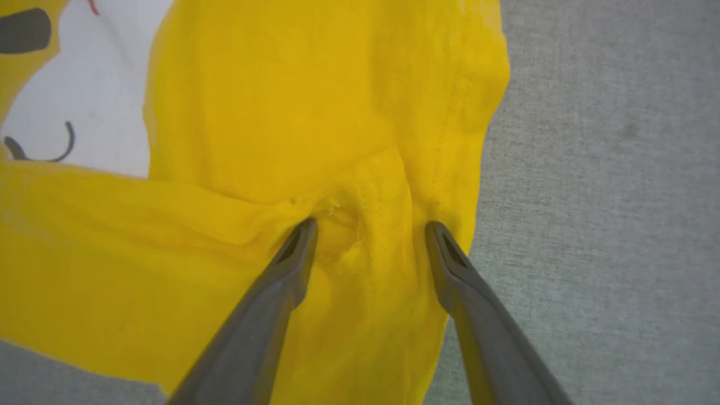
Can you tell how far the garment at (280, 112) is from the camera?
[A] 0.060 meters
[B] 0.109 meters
B
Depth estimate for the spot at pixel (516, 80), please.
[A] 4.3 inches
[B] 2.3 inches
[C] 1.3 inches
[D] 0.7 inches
A
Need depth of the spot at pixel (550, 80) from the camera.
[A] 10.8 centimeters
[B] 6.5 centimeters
A
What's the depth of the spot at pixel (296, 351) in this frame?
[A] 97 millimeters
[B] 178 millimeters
A
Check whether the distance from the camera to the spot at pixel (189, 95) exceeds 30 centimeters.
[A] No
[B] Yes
A
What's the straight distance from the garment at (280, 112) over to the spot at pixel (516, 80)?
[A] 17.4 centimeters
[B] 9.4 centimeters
B
